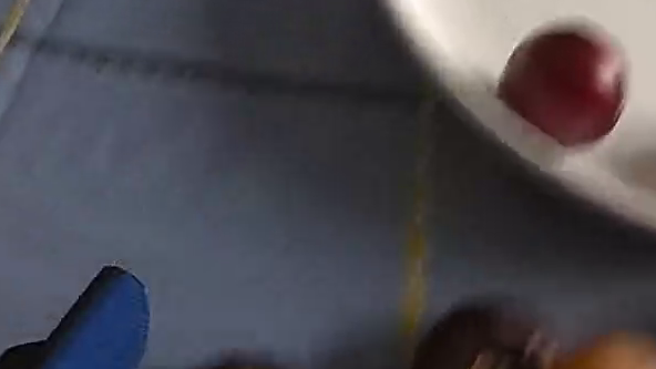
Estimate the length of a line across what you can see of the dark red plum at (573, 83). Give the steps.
Real size: about 3.9 cm
Opposite edges: (516, 49), (621, 113)
Size in pixels = sqrt((621 - 516)^2 + (113 - 49)^2) = 123 px
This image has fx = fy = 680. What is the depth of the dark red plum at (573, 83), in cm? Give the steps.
Depth = focal length * real size / size in pixels = 680 * 3.9 / 123 = 21.6 cm
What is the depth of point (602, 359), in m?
0.136
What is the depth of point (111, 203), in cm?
19.0
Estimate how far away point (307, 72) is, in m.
0.238
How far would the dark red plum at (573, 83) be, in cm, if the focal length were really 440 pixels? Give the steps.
Depth = focal length * real size / size in pixels = 440 * 3.9 / 123 = 14.0 cm
